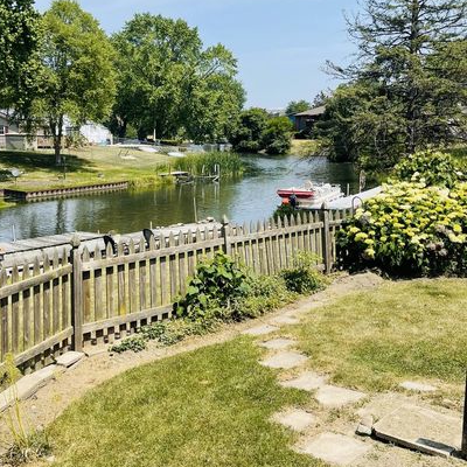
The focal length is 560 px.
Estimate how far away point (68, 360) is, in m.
6.562
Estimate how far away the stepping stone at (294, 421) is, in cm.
482.8
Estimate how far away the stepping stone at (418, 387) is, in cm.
534.0
